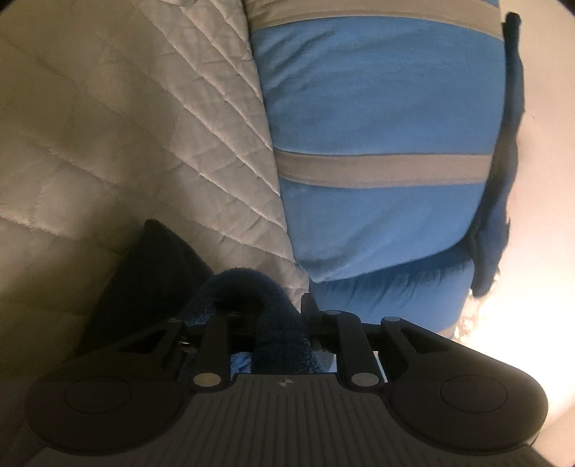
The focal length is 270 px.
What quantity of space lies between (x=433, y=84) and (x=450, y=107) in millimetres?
37

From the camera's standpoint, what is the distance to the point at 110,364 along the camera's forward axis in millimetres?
58

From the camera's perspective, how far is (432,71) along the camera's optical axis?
21.3 centimetres

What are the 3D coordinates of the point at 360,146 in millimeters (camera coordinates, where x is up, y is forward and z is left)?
(110, 283, -86)

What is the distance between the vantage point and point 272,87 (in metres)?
0.273

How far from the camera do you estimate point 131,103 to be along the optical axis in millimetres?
125

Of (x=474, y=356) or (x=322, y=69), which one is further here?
(x=322, y=69)

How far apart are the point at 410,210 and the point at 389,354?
30.1cm

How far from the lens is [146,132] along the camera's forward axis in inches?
5.58

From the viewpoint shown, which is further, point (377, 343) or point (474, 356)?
point (377, 343)

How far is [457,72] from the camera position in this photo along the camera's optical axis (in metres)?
0.208

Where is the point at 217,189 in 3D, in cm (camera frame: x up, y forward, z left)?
(4.5, 21.9, 5.6)

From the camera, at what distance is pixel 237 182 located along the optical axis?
24.4 cm

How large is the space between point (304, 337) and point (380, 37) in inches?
10.85

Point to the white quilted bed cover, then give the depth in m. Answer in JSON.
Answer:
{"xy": [144, 144], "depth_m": 0.142}

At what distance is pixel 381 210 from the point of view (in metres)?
0.333

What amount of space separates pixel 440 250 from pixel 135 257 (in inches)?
17.84

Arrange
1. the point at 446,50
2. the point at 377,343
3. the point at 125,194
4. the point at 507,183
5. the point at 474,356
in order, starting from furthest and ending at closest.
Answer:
the point at 507,183
the point at 446,50
the point at 125,194
the point at 377,343
the point at 474,356
